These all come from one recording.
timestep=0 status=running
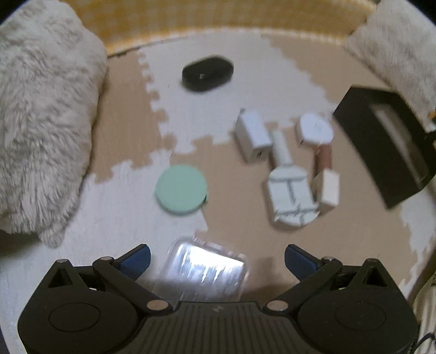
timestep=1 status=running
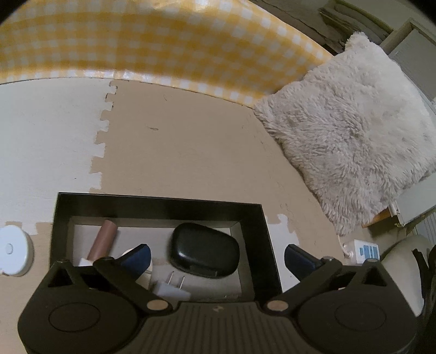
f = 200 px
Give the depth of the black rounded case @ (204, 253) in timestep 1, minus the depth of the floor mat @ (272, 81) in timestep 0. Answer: -8.9 cm
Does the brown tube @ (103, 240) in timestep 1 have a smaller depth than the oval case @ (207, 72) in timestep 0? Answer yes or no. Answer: Yes
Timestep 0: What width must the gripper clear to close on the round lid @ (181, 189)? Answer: ~5.2 cm
